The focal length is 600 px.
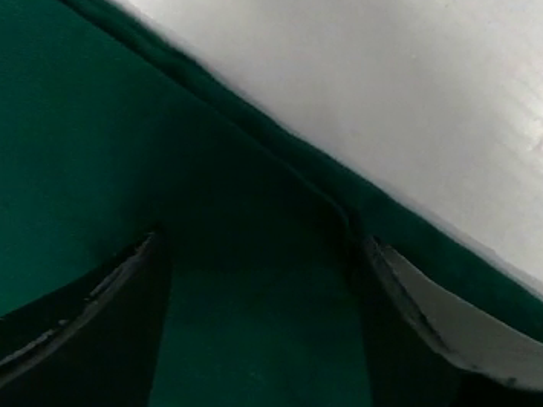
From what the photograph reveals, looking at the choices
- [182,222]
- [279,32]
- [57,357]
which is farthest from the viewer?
[182,222]

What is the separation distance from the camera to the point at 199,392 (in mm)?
178

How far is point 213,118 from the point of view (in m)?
0.141

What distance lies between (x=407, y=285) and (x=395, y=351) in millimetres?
12

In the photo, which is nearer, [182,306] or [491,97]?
[491,97]

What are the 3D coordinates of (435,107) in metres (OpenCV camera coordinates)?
(0.039, -0.023, 0.141)

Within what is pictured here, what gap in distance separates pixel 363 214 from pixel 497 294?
4.6 centimetres

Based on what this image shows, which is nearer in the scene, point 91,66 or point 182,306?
point 91,66

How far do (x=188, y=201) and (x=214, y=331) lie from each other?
1.58 inches

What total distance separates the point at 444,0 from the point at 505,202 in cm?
5.4

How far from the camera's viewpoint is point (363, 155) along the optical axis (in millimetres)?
146

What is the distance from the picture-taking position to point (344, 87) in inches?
5.46

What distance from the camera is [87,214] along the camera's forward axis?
0.152 meters

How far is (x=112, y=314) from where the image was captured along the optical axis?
0.343 feet

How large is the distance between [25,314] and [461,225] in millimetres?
107

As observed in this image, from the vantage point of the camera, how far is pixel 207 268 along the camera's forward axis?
0.159 m

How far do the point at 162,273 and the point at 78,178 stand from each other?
0.031 metres

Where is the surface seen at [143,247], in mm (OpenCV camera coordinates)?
(-28, 9, 132)

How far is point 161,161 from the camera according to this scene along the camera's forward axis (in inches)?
5.74

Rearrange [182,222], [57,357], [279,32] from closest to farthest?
1. [57,357]
2. [279,32]
3. [182,222]

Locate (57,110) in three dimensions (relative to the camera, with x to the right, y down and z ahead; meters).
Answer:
(-0.050, -0.022, 0.139)

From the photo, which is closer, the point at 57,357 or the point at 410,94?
the point at 57,357

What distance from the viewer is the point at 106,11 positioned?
0.130 meters
